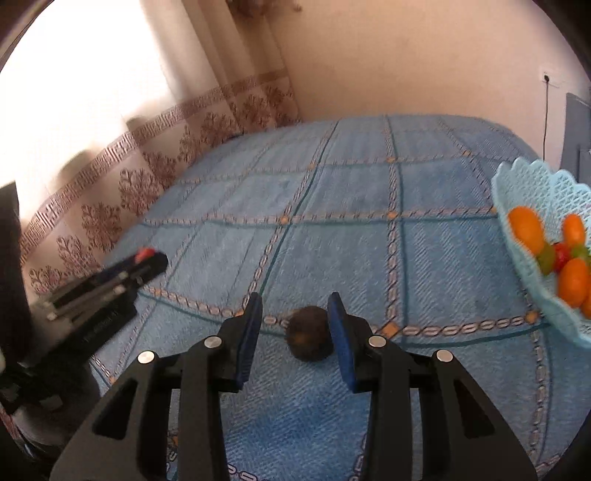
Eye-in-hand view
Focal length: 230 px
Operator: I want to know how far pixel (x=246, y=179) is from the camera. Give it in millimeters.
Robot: It's roughly 380 millimeters from the lens.
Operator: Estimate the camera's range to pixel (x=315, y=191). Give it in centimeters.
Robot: Depth: 29.9 centimeters.
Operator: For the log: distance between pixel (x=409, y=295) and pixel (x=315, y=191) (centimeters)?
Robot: roughly 18.8 centimeters
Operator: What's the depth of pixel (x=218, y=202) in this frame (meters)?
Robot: Roughly 0.347 meters from the viewpoint.
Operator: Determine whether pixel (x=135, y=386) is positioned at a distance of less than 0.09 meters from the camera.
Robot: Yes.
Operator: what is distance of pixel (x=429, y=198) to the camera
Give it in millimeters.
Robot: Somewhere near 223 millimeters.
